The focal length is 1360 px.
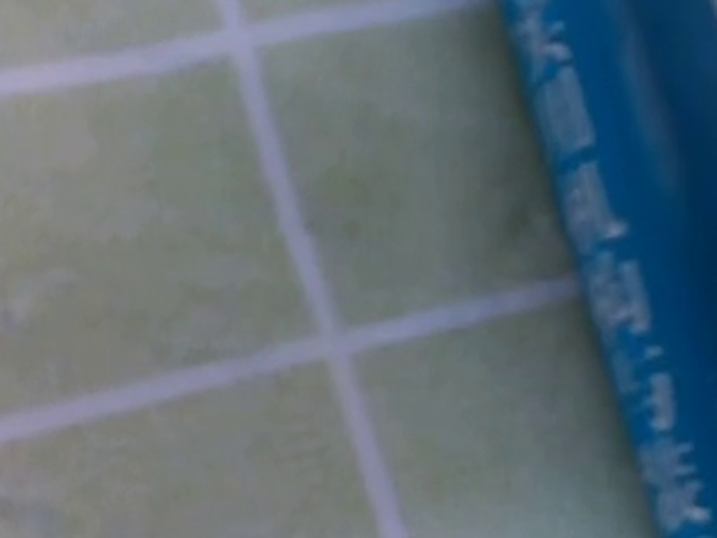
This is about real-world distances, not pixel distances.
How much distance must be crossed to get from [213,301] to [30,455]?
1.07 inches

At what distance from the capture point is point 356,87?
0.173 meters

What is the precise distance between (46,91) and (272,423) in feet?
0.159

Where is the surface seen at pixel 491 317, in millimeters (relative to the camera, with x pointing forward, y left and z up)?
(168, -16, -6)

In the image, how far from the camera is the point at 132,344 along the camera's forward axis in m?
0.159

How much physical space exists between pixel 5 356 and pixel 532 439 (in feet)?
0.206

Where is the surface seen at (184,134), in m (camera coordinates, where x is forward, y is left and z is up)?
(0.167, 0.021, 0.016)

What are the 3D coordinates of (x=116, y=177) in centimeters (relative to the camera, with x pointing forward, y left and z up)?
(16.4, 2.9, 1.1)

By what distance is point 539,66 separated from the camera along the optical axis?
0.162 m

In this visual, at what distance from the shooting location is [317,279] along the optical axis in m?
0.165

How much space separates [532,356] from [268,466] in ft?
0.116

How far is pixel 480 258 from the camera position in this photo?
0.556 ft

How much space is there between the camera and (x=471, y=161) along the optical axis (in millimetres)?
173

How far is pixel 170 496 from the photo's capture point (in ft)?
0.511

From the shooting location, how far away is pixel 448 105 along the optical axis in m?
0.174

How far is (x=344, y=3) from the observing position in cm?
17.6

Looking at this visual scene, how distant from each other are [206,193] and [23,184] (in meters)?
0.021
